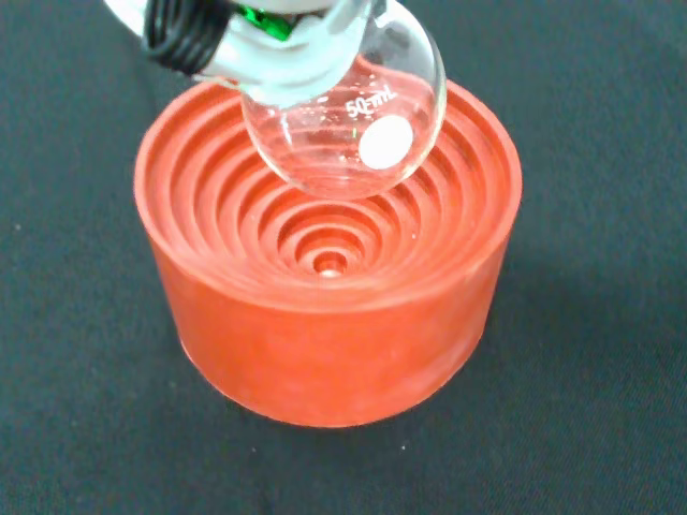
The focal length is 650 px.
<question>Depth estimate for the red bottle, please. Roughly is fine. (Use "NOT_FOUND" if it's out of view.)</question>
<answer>NOT_FOUND</answer>
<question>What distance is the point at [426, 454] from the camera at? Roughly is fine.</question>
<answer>17 cm or so.</answer>
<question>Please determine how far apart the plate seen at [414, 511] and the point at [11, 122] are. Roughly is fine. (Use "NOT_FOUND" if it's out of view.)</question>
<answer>NOT_FOUND</answer>
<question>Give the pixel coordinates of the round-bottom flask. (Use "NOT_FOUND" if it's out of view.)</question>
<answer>[342, 122]</answer>
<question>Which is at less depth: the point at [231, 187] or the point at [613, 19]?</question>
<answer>The point at [231, 187] is closer to the camera.</answer>
